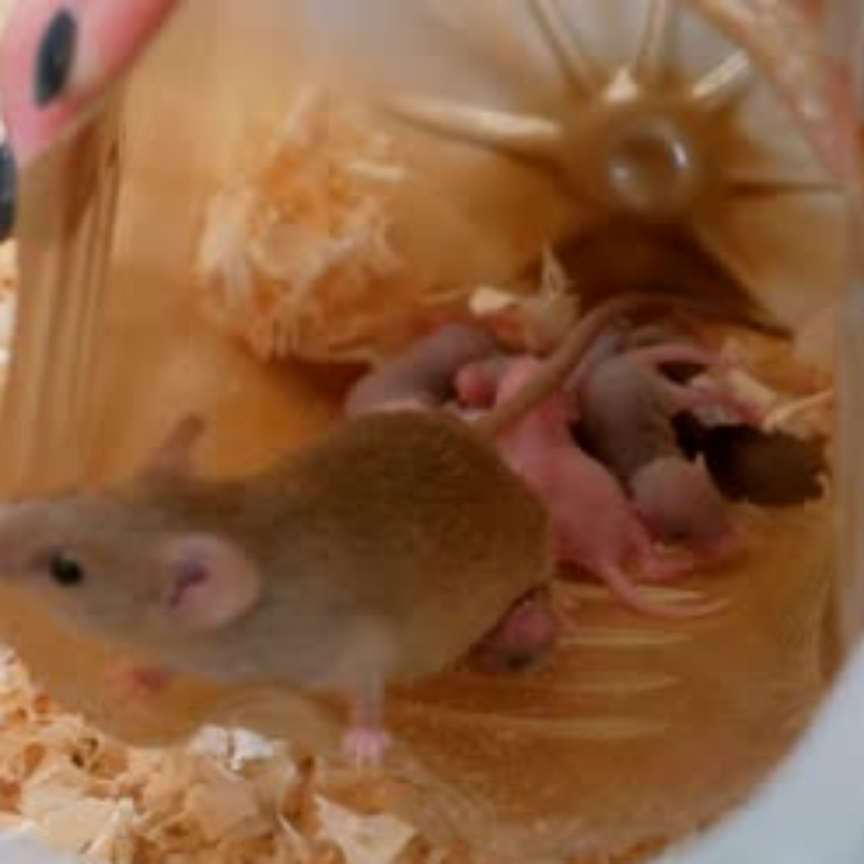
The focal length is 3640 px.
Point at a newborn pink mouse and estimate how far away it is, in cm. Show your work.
Position in the image: (585, 498)
Endpoints: (501, 376), (666, 613)
Apparent size = sqrt((666 - 501)^2 + (613 - 376)^2) = 289 px
Actual size ≈ 3.9 cm
Depth = focal length * actual size / apparent size = 3640 * 3.9 / 289 = 49.1 cm
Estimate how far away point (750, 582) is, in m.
0.485
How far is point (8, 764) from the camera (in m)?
0.476
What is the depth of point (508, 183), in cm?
54.5
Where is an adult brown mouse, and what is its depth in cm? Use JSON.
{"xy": [306, 550], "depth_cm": 44.8}
